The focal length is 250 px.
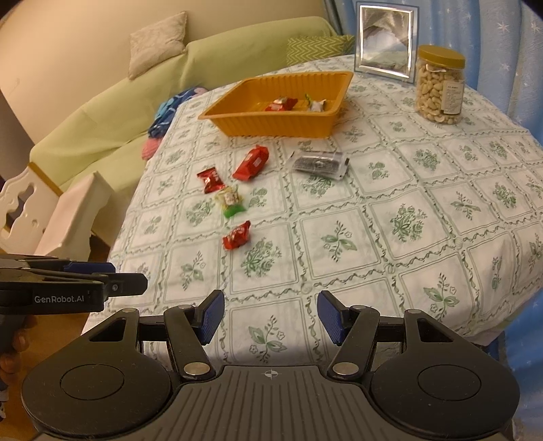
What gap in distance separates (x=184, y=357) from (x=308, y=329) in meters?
0.178

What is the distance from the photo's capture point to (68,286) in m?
0.111

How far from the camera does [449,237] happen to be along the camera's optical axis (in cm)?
23.1

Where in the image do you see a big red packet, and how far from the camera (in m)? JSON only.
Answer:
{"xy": [251, 162], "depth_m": 0.371}

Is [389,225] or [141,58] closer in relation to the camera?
[389,225]

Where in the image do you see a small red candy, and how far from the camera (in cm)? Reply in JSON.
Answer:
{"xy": [236, 234], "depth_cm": 29.7}

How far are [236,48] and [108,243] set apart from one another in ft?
4.201

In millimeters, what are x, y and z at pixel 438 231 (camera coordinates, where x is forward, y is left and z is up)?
(240, -188, 3)

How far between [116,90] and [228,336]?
1.884 m

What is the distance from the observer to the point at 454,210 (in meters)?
0.250

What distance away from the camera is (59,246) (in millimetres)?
478

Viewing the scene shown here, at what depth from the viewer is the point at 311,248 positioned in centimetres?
27.9

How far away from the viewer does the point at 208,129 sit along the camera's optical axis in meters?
0.543

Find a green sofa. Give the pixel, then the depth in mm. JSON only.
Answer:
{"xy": [101, 108], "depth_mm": 1386}

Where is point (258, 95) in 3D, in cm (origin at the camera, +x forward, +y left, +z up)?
(55.4, 3.2, 34.0)

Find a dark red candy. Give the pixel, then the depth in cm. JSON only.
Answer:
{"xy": [210, 179], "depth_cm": 38.6}

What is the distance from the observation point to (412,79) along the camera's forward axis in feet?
1.516

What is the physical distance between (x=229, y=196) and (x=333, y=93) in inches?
13.67

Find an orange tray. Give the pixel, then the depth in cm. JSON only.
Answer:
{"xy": [271, 125], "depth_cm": 41.8}

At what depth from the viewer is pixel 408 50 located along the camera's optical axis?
42.3cm

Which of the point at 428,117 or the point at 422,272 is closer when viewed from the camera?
the point at 422,272

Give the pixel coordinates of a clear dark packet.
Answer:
(321, 164)
